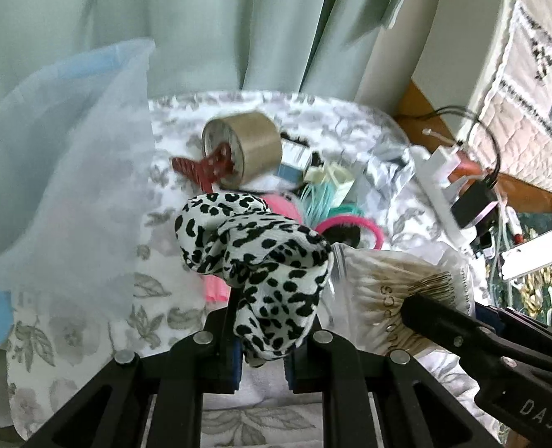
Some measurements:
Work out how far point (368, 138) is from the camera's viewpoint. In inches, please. 16.1
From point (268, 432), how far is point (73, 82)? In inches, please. 17.3
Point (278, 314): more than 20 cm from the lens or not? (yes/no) No.
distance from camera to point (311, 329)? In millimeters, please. 83
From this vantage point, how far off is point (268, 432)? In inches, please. 5.7
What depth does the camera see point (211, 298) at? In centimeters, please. 21.2
